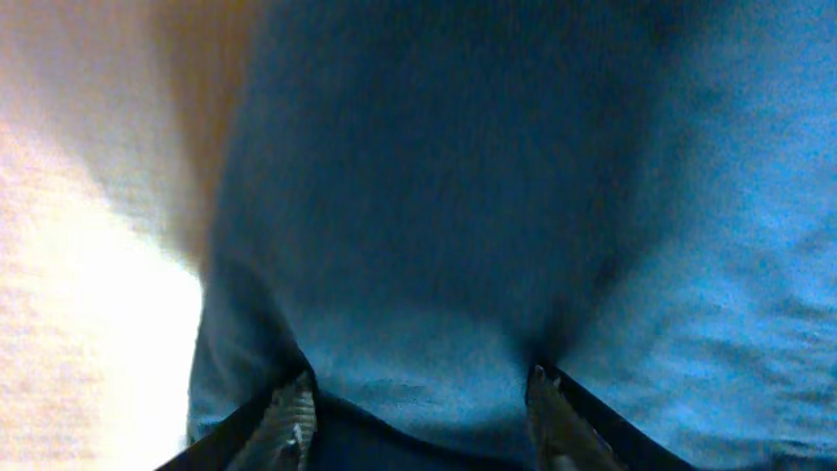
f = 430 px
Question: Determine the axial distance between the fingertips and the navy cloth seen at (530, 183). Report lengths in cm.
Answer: 2.3 centimeters

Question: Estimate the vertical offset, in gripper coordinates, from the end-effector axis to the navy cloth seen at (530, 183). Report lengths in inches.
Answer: 1.6 inches up

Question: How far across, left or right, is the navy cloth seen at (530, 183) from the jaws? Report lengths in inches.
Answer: 1.0 inches right

